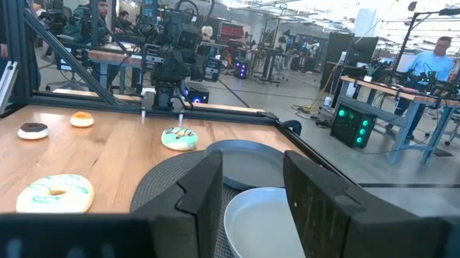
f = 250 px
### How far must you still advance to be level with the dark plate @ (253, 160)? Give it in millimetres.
Roughly 390 mm

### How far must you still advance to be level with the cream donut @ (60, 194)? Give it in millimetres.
Roughly 169 mm

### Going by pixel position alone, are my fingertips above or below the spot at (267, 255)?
Above

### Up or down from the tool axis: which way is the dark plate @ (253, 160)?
Down

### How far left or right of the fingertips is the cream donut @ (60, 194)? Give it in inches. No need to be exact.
Left: 9 in

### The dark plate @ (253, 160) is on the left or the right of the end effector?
Right

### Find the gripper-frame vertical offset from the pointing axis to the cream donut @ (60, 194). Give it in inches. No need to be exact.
Down: 6 in

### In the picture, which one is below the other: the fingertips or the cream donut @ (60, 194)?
The cream donut @ (60, 194)

